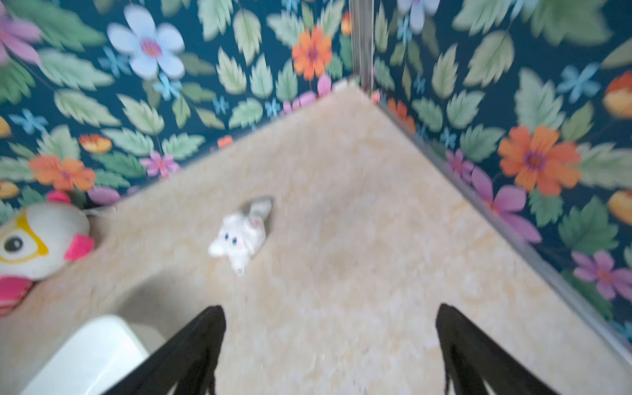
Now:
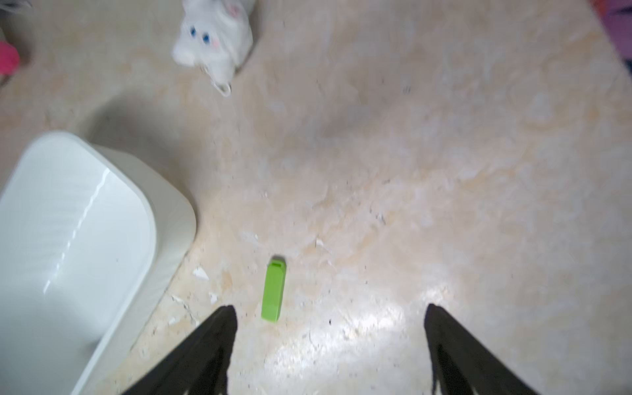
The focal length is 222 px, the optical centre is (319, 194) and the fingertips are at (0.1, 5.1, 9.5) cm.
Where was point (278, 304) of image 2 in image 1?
out of view
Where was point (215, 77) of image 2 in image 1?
[236, 264]
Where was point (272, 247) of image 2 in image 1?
out of view
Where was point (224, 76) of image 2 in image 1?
[242, 264]
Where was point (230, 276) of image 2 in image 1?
out of view
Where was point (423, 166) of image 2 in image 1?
[393, 336]
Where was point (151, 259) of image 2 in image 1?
out of view
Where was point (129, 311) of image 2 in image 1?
out of view
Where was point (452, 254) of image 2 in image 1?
out of view
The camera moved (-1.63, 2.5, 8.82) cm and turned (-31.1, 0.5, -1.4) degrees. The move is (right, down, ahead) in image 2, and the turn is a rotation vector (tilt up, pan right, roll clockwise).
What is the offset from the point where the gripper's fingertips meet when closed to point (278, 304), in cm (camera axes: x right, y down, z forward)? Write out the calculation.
In image 1: out of view, so can't triangulate
Depth by eye ≈ 23.2 cm
Right of the camera ≈ -4.3 cm
Down from the camera ≈ 10.7 cm
From the fingertips = (right, down, depth) − fingertips = (-4.3, 10.7, 23.2) − (0.1, 5.1, 9.5) = (-4.4, 5.6, 13.7) cm
Between the fingers? no
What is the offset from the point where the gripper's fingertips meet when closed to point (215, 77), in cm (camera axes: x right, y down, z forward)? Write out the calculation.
In image 1: (236, 264)
Lens distortion: small, but non-square pixels can throw off triangulation
Depth by eye ≈ 22.2 cm
Right of the camera ≈ -10.5 cm
Down from the camera ≈ -11.0 cm
From the fingertips = (right, down, depth) − fingertips = (-10.5, -11.0, 22.2) − (0.1, 5.1, 9.5) = (-10.6, -16.1, 12.7) cm
Between the fingers? no
